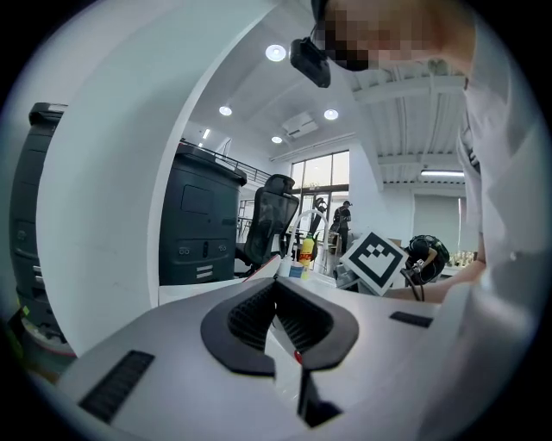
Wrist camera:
* **distance camera to the spot at [329, 144] (m):** 5.1
* **the spot at [279, 199]-to-spot at [372, 158] depth gap (m):** 1.2
* **more remote of the spot at [227, 145] and the spot at [392, 232]:** spot at [227, 145]
* **dist the spot at [372, 158] to the spot at [227, 145] (m):** 5.9
* **sensor-to-spot at [313, 143] distance (m):** 5.3
* **depth reading for the spot at [360, 221] (m):** 4.2
